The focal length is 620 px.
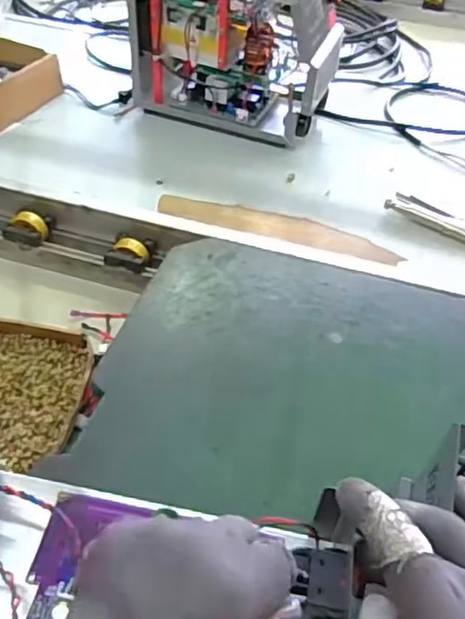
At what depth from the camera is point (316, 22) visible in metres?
0.83

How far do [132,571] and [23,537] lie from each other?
0.16 metres

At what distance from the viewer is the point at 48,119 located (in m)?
0.96

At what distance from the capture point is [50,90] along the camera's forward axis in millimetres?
988

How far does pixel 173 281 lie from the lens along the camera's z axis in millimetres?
714

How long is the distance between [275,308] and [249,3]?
43.4 cm

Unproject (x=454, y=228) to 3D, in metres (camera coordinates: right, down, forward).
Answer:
(0.288, -0.105, 0.796)

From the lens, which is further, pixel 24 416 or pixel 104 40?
pixel 104 40

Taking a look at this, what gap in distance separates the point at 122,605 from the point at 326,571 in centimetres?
10.6

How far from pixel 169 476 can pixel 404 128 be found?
70.4 centimetres

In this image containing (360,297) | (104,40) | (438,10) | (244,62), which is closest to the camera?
(360,297)

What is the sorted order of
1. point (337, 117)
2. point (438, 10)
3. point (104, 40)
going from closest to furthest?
point (337, 117), point (104, 40), point (438, 10)

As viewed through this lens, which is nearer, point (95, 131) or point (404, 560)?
point (404, 560)

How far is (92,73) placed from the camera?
3.557 feet

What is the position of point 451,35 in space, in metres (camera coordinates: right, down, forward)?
(0.547, -0.684, 1.514)

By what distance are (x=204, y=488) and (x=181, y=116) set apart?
646 millimetres

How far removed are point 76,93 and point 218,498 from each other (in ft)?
2.50

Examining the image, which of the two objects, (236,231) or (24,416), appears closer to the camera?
(24,416)

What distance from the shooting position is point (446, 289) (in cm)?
74.0

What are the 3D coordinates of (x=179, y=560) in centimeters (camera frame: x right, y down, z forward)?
(-2.2, 10.3, 25.7)

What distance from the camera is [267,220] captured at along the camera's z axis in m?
0.81

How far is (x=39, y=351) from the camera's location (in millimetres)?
699

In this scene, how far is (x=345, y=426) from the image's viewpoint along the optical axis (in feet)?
1.94
